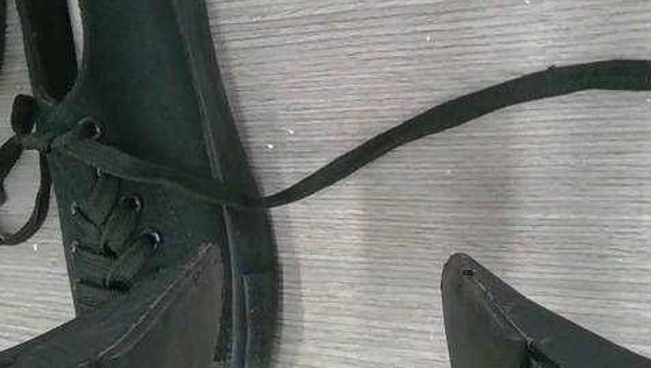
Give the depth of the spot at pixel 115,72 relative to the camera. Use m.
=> 0.226 metres
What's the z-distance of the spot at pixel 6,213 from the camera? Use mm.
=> 323 millimetres
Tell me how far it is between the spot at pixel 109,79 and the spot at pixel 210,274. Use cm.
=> 12.2 centimetres
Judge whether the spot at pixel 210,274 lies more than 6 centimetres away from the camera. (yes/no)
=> yes
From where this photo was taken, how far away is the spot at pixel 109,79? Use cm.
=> 22.5 centimetres
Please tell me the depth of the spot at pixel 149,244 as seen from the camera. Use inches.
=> 9.3 inches
